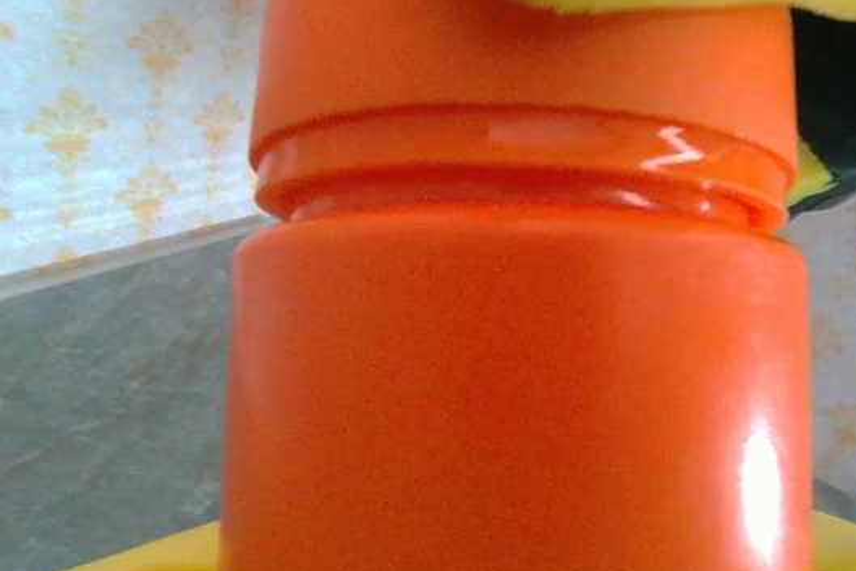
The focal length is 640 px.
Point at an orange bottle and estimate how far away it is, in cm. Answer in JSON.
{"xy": [520, 422], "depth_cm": 4.7}
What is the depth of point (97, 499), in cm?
30.9
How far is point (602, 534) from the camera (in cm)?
4.8
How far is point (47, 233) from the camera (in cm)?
47.3
